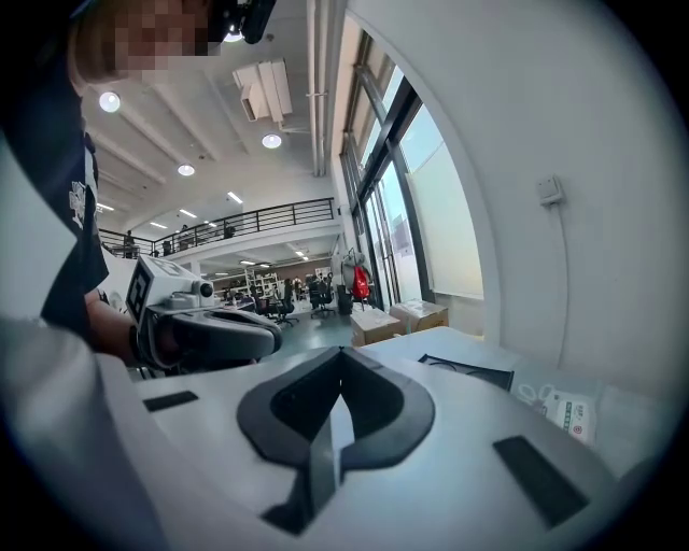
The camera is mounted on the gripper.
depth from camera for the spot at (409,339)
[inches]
27.6 inches.
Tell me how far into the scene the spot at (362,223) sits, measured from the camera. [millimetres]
3504 millimetres.
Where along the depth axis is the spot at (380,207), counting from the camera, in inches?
96.6 inches.
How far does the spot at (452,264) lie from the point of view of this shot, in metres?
1.279 metres.
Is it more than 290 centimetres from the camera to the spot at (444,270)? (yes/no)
No.
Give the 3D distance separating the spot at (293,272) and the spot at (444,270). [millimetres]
4726 millimetres.
